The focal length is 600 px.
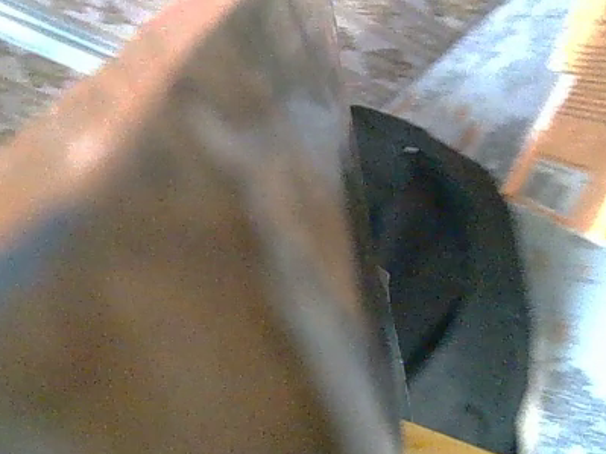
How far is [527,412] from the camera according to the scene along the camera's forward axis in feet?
1.243

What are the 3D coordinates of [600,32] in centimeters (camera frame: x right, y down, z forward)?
(20.6, -13.5, 40.0)

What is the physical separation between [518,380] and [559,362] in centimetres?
4.9

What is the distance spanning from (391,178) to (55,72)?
0.578 meters

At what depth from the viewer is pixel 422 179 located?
43.3 centimetres

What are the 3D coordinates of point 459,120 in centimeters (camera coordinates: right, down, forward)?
(15.7, -10.7, 58.9)

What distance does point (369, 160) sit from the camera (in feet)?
1.634

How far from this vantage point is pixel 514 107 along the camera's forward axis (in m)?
0.510

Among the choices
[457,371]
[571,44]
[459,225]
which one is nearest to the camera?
[457,371]

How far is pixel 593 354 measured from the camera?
0.348 m

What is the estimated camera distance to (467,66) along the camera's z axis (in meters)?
0.615

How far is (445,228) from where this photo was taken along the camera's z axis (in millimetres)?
401

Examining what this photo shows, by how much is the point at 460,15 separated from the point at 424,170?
0.329m

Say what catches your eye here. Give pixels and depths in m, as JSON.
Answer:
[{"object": "bag", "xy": [451, 261], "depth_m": 0.380}]

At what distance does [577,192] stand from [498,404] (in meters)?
0.146

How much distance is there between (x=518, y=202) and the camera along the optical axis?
0.424 meters

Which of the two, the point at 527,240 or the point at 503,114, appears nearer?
the point at 527,240

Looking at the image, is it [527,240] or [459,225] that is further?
[527,240]
